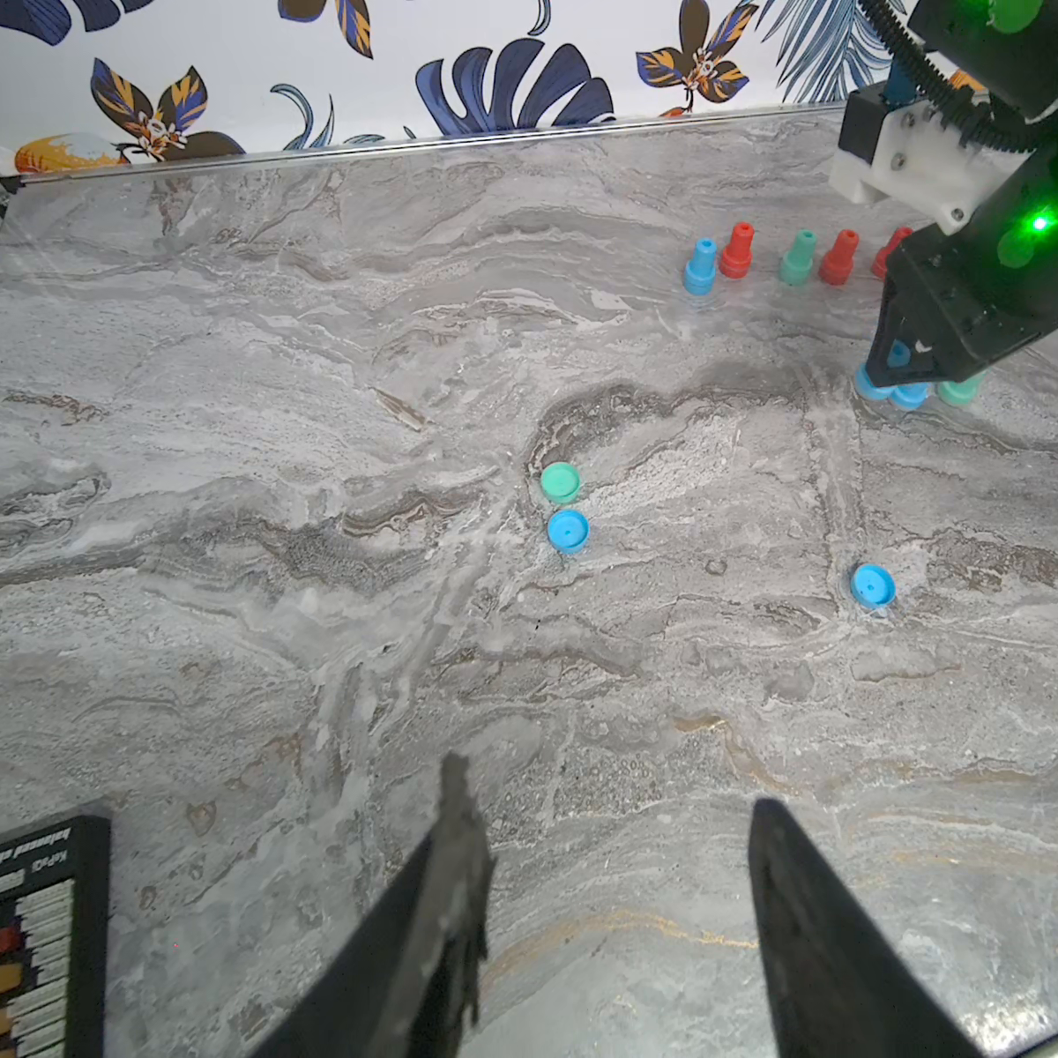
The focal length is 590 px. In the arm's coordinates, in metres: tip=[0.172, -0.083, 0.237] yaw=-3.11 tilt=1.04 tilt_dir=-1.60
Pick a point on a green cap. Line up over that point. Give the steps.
Green cap: at (562, 482)
Going straight down, the gripper lands at: (573, 879)
Error right in the image ≈ -0.014 m
Error up in the image ≈ 0.213 m
Image right, in the arm's axes = (cos(yaw), sin(yaw)) = (cos(-3.11), sin(-3.11)) = (-1.000, -0.032)
Image up, in the arm's axes = (-sin(yaw), cos(yaw)) = (0.032, -1.000)
Move = error right × image right + error up × image up = -0.014 × (-1.000, -0.032) + 0.213 × (0.032, -1.000) = (0.021, -0.213) m
New position = tip + move = (0.172, -0.083) + (0.021, -0.213) = (0.193, -0.296) m
Distance to move = √(0.021² + (-0.213)²) = 0.214 m
Lined up before moving (within 0.02 m)? 0.214 ≥ 0.02, so no
